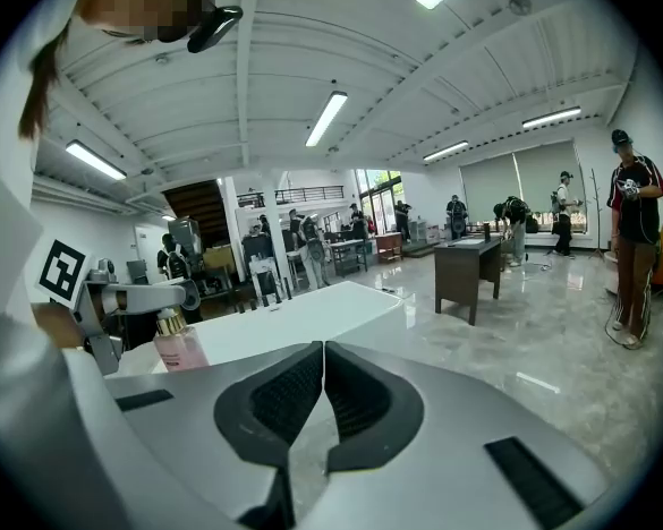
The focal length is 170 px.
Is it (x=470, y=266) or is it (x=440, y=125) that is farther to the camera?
(x=440, y=125)

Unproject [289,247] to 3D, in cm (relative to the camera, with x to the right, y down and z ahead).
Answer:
(-92.2, -38.5, 367.5)

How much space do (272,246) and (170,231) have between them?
2.24 meters

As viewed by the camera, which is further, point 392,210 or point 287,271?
point 392,210

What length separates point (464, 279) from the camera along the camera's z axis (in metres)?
1.39

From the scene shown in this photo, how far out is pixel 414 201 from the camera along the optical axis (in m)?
5.23

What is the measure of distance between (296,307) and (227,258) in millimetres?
2661

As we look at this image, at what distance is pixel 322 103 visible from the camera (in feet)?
6.11

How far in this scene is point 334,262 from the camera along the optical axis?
4.19 meters

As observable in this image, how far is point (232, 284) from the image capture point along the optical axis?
324.4cm

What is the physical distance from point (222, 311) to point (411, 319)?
10.032ft

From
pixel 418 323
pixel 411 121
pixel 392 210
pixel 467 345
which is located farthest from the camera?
pixel 392 210

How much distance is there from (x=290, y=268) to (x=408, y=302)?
243.0 cm

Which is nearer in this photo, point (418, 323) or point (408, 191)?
point (418, 323)

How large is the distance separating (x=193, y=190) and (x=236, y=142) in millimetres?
2006

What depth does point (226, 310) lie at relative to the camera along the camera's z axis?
280.2 cm

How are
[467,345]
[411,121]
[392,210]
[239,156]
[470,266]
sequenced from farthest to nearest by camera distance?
1. [392,210]
2. [239,156]
3. [411,121]
4. [470,266]
5. [467,345]

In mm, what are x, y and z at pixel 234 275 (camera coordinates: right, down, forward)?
(-2131, 249, 3427)

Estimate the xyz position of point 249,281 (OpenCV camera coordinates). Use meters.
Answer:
(-1.767, 0.367, 3.482)

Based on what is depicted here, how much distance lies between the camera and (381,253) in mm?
4596

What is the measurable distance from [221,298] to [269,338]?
2976 millimetres

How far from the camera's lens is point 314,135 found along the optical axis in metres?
2.18

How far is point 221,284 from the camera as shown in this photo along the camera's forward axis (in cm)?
317.8
